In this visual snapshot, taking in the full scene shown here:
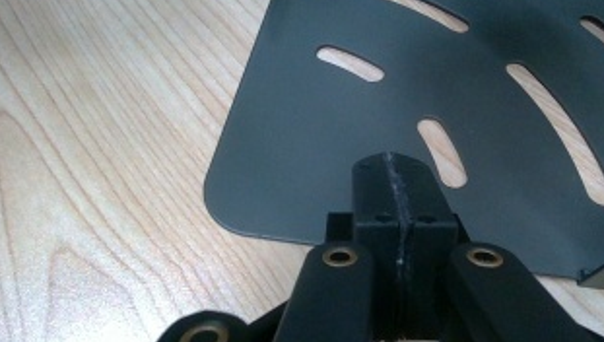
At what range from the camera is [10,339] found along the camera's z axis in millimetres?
106

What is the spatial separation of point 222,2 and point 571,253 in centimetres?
14.7

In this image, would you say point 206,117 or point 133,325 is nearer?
point 133,325

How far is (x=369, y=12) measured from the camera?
0.156 meters

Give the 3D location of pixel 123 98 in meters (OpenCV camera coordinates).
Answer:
(-0.058, -0.024, 0.145)

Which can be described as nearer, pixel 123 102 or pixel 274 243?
pixel 274 243

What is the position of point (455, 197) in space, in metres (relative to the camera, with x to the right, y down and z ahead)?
(0.043, 0.007, 0.114)

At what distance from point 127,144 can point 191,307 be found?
0.057m

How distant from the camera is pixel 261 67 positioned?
0.145 metres

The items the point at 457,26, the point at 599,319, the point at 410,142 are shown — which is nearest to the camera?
the point at 599,319

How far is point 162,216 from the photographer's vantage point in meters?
0.120

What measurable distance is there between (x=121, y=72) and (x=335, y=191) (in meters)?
0.087

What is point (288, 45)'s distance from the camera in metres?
0.150

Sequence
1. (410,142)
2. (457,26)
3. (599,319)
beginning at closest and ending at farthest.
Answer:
(599,319) < (410,142) < (457,26)

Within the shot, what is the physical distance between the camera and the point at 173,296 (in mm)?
108

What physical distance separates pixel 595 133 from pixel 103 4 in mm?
181

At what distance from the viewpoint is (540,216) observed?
0.108m

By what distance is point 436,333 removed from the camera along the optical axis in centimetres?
7.6

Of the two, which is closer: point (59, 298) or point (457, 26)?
point (59, 298)

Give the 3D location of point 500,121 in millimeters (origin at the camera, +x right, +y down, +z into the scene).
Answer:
(62, -15, 126)

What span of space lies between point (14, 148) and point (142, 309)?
7.0cm

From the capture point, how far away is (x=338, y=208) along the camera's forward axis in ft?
0.375
